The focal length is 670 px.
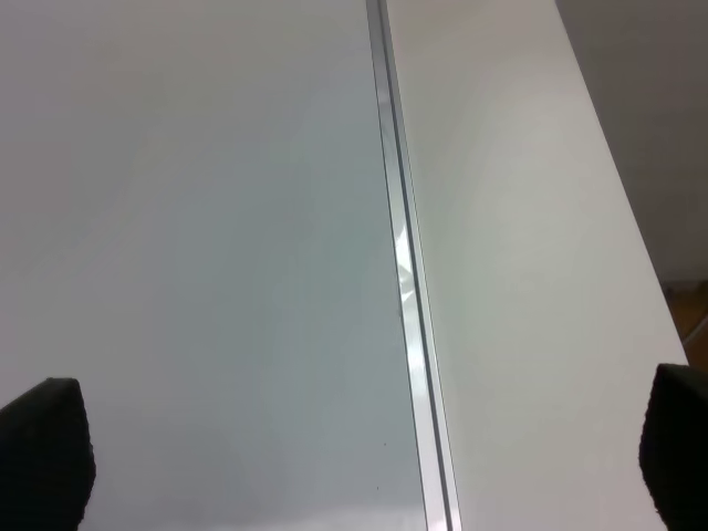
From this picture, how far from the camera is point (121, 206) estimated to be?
0.457 meters

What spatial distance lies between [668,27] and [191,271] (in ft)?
2.072

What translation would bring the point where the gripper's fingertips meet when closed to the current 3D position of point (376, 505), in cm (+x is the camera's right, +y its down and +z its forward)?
(0.8, 9.3, 22.8)

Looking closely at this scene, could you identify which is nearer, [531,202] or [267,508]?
[267,508]

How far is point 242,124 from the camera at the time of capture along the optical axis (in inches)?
20.11

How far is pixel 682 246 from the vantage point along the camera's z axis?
3.802ft

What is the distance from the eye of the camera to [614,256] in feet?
1.505

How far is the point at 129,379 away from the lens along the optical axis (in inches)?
14.98

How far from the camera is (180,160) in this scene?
1.593 ft

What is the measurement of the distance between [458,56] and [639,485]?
1.194 ft

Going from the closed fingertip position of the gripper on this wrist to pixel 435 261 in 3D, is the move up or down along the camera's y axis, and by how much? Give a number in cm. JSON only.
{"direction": "up", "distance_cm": 3.3}

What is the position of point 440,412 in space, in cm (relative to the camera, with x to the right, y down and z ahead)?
(4.8, 8.3, 38.3)

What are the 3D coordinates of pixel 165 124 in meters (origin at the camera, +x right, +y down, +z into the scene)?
(-0.143, -0.106, 0.507)

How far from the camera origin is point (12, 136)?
0.488m

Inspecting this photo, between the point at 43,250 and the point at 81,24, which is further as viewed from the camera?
the point at 81,24

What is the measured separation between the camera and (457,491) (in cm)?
35.5

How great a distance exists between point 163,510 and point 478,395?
180 mm

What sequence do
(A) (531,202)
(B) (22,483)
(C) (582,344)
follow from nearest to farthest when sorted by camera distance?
(B) (22,483)
(C) (582,344)
(A) (531,202)

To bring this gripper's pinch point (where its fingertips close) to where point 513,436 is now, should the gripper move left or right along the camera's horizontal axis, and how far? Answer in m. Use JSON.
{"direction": "right", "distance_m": 0.085}

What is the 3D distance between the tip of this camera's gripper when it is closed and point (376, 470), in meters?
0.252

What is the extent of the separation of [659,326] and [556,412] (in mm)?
98

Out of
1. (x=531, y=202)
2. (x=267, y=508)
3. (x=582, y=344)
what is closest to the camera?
(x=267, y=508)

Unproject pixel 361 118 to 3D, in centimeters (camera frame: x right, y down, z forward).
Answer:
(0.4, -11.4, 52.1)

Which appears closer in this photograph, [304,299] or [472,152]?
[304,299]

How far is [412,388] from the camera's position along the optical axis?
39.0cm

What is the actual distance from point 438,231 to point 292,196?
105mm
